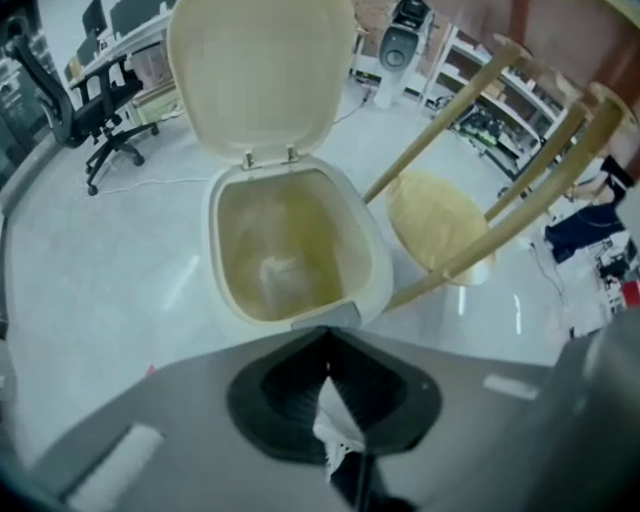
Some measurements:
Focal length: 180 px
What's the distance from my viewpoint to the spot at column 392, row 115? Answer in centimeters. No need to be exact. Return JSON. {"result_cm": 134}
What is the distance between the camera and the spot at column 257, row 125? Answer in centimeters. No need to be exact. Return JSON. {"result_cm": 19}
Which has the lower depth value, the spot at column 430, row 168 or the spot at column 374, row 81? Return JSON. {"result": "spot at column 430, row 168"}
